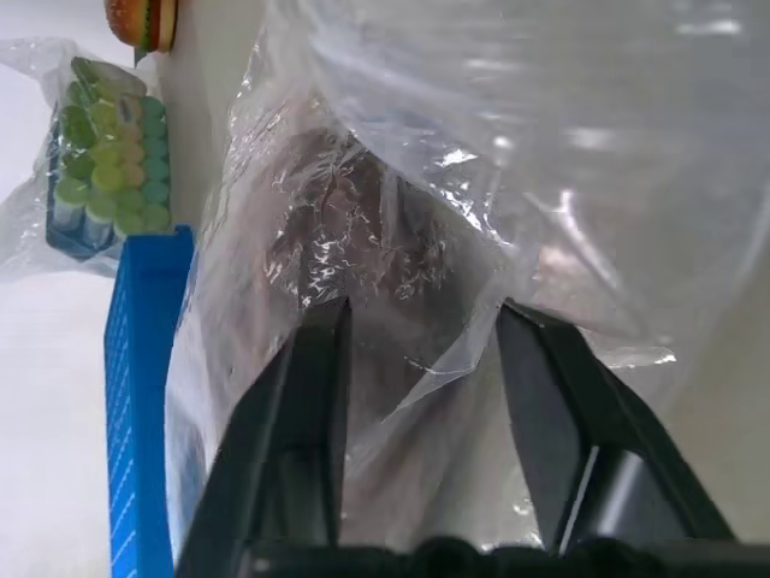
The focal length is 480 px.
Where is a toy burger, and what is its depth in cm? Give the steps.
Pixel: (142, 23)
Opposite edges: (110, 25), (175, 25)
Apparent size = 175 - 110 = 65 px
Physical size: about 7.1 cm
Distance from the camera = focal length * physical size / apparent size = 480 * 7.1 / 65 = 52.4 cm
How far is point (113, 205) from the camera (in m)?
0.49
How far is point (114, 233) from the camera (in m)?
0.50
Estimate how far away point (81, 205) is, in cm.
47.7
